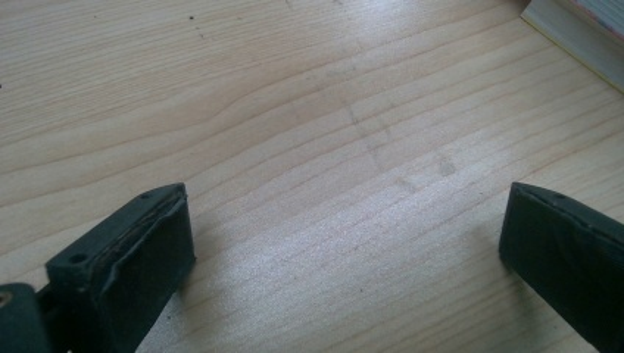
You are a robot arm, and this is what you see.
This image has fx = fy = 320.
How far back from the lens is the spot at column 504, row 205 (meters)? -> 0.105
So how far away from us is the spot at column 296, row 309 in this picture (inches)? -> 3.6
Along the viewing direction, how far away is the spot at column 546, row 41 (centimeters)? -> 13.7
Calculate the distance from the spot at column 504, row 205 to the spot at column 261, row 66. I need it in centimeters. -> 10.4
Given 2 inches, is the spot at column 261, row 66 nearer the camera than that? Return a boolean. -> false
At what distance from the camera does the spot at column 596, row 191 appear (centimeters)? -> 10.7
